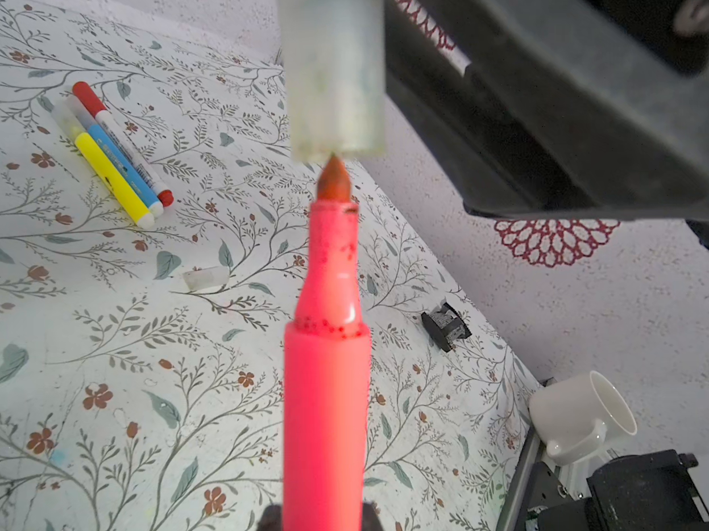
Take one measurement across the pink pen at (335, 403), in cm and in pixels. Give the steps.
Physical size ≈ 1.4 cm
Endpoints: (285, 403), (367, 404)
Size in the image = √((367 - 285)² + (404 - 403)²) = 82 px
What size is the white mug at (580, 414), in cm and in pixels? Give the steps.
Physical size ≈ 11.6 cm
Endpoints: (537, 434), (621, 396)
Size in the image = √((621 - 537)² + (434 - 396)²) = 92 px
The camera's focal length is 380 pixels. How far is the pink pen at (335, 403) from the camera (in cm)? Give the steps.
Depth = focal length × physical size / size in the image = 380 × 1.4 / 82 = 6.5 cm
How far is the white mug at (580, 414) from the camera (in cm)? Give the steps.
Depth = focal length × physical size / size in the image = 380 × 11.6 / 92 = 47.9 cm
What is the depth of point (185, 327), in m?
0.302
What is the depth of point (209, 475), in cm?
25.3
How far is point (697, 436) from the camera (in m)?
0.534
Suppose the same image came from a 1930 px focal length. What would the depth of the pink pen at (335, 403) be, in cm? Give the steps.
Depth = focal length × physical size / size in the image = 1930 × 1.4 / 82 = 33.0 cm
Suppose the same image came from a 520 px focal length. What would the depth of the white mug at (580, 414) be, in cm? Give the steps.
Depth = focal length × physical size / size in the image = 520 × 11.6 / 92 = 65.6 cm
